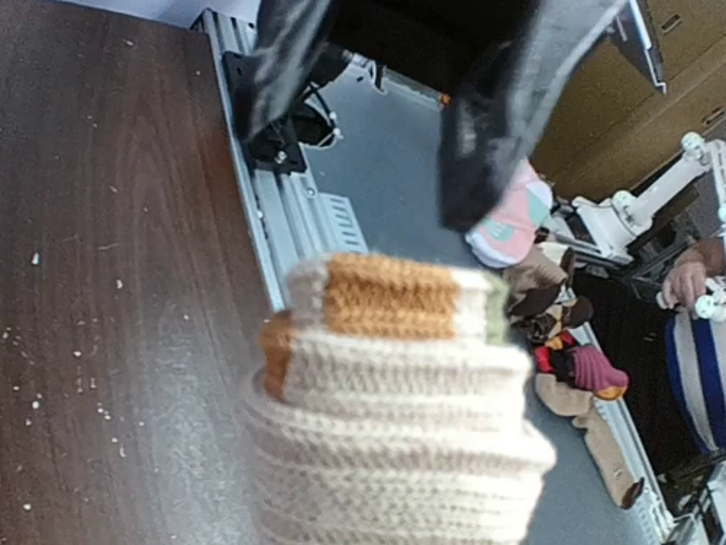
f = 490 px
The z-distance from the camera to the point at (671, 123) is 233.2 cm.
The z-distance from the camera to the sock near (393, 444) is 5.0 cm.
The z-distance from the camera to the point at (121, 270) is 32.6 cm.
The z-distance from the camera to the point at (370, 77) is 75.3 cm.
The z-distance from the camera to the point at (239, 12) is 62.7 cm.
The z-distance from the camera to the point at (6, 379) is 23.6 cm.
